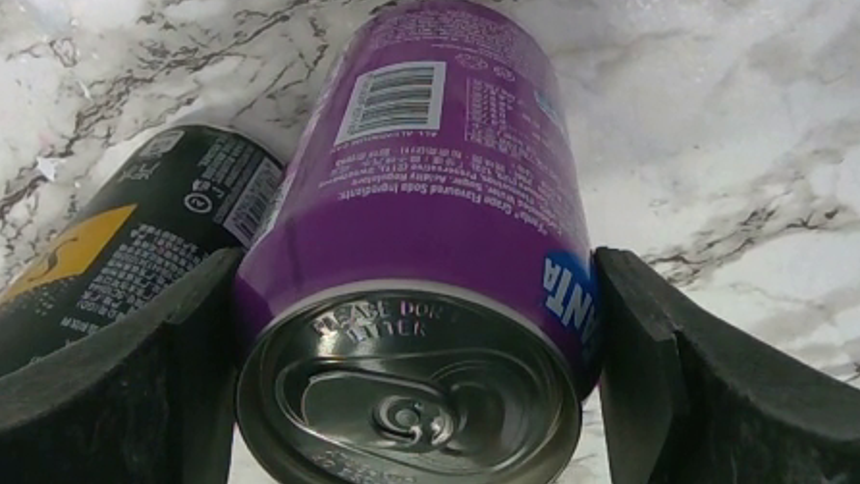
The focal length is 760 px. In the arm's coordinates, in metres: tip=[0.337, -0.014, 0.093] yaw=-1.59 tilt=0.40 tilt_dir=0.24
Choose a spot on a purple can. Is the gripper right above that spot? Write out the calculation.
Purple can: at (417, 222)
Going straight down, the gripper lands at: (424, 260)
Gap right in the image: about 0.003 m
Gap up in the image: about 0.028 m
Image right, in the arm's axes = (cos(yaw), sin(yaw)) = (cos(-1.59), sin(-1.59)) = (-0.019, -1.000)
Image up, in the arm's axes = (-sin(yaw), cos(yaw)) = (1.000, -0.019)
Move = gap right * image right + gap up * image up = 0.003 * (-0.019, -1.000) + 0.028 * (1.000, -0.019) = (0.028, -0.004) m
Target = tip + move = (0.337, -0.014) + (0.028, -0.004) = (0.365, -0.018) m
Distance to move = sqrt(0.028^2 + (-0.004)^2) = 0.028 m
Lined up (within 0.02 m)? 0.028 >= 0.02, so no
